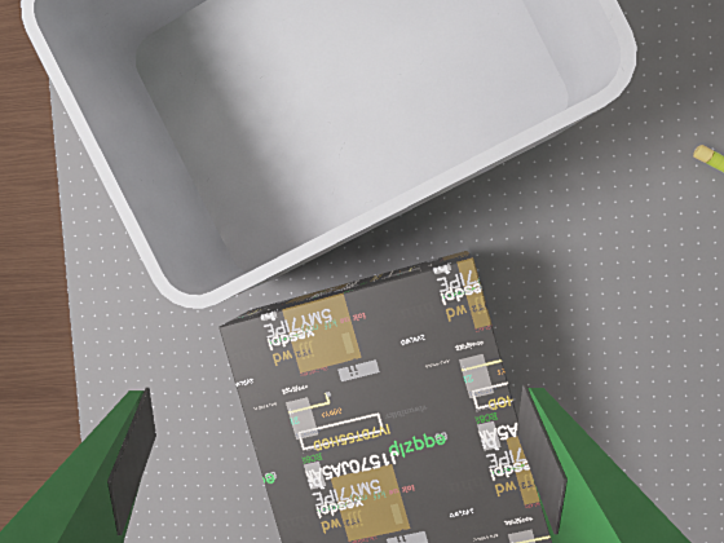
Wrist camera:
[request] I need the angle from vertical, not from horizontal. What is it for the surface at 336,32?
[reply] Approximately 90°
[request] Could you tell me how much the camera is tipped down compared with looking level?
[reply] Approximately 83°
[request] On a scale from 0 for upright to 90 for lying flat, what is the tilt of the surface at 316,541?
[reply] Approximately 90°
